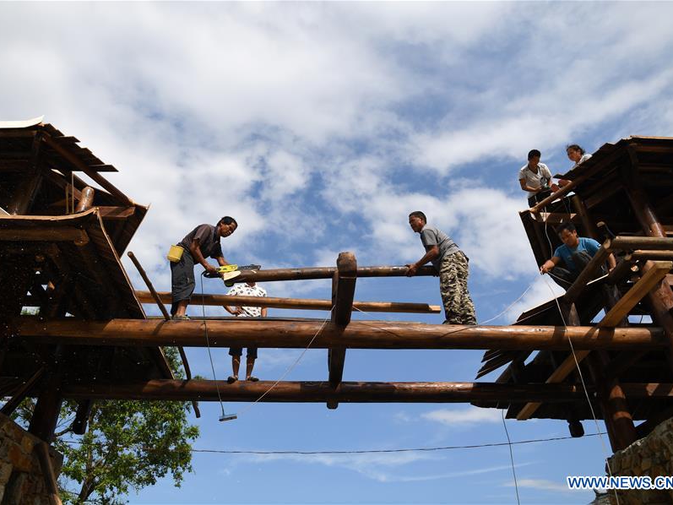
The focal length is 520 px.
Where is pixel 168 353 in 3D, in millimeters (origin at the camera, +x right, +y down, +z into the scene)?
(-5957, 3576, 18113)

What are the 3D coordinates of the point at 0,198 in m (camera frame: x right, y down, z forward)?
(-4.88, -0.78, 7.35)

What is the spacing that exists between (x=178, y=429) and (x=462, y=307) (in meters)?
12.6

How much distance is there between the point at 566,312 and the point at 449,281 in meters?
1.87

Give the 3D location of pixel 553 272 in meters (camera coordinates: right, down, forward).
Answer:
(3.38, 0.31, 8.18)

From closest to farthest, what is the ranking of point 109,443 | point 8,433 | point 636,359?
point 8,433, point 636,359, point 109,443

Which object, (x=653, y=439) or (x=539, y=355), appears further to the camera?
(x=539, y=355)

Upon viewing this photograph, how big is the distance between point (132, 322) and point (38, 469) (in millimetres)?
2353

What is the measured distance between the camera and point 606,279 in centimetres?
754

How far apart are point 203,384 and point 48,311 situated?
7.89 ft

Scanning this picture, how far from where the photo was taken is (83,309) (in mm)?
7327

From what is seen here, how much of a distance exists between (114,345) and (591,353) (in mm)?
7366

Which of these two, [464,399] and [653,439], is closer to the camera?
[653,439]

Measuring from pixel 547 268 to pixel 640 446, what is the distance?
2.57 m

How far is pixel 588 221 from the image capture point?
364 inches

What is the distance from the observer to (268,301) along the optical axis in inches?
325

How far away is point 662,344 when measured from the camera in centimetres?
713

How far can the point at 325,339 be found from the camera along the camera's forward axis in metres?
6.76

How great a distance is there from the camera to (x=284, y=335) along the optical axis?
22.2 ft

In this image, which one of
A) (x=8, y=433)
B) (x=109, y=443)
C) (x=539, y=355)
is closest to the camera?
(x=8, y=433)

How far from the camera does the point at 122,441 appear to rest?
16.0 meters

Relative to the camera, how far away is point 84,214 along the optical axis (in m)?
5.61
